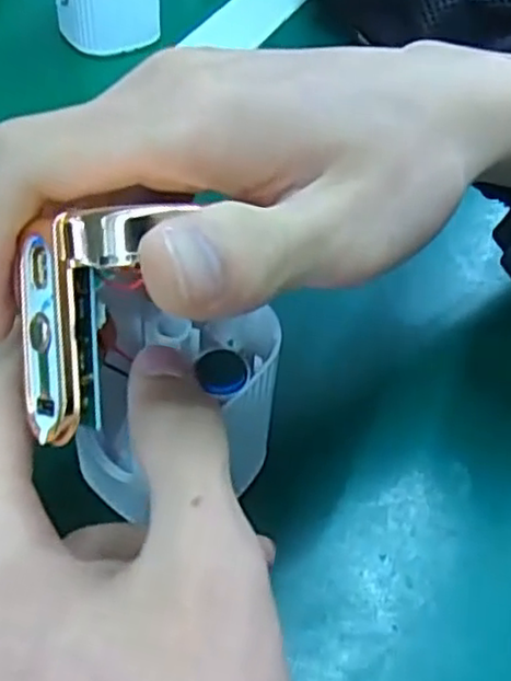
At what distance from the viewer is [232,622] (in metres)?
0.16

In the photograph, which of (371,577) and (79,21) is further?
(79,21)

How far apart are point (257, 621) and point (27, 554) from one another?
0.157 feet

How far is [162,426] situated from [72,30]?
325mm

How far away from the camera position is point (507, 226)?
0.26 meters

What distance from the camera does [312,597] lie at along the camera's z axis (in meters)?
0.23

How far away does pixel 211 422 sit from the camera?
0.18 m

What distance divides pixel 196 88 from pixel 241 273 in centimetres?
4.9

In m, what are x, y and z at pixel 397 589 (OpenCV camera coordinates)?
(0.043, 0.075, 0.238)

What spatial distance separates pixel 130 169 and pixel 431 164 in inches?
2.91

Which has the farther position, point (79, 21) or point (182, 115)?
point (79, 21)

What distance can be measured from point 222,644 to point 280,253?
7.6cm

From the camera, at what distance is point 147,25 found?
43.0cm

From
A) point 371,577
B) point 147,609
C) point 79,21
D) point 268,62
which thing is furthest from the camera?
point 79,21

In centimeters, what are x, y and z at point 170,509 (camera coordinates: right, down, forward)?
(-1.8, 3.5, 16.4)

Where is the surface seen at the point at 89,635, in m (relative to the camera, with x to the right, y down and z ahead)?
(-0.031, 0.055, 0.151)

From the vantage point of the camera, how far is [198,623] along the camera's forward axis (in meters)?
0.15

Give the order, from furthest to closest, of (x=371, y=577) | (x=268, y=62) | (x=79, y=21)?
(x=79, y=21) > (x=371, y=577) > (x=268, y=62)

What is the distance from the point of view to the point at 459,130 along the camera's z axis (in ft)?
0.64

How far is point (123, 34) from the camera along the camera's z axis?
16.72 inches

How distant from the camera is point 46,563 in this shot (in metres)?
0.16

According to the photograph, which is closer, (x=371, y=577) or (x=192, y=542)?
(x=192, y=542)

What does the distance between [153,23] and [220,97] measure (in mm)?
302
